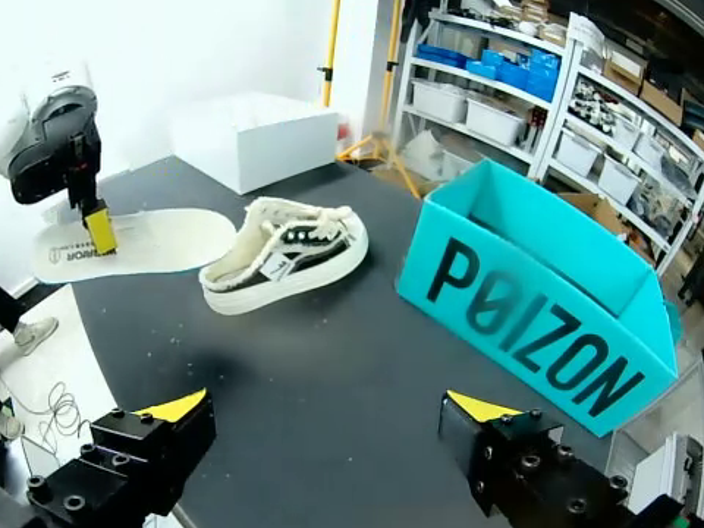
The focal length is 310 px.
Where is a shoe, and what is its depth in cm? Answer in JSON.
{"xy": [286, 253], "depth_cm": 38.6}
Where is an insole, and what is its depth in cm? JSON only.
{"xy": [145, 242], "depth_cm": 26.7}
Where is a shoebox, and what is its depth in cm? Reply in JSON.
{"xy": [534, 323], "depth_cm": 29.9}
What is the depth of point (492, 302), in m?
0.331
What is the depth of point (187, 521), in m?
0.213
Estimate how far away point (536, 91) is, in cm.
135.7
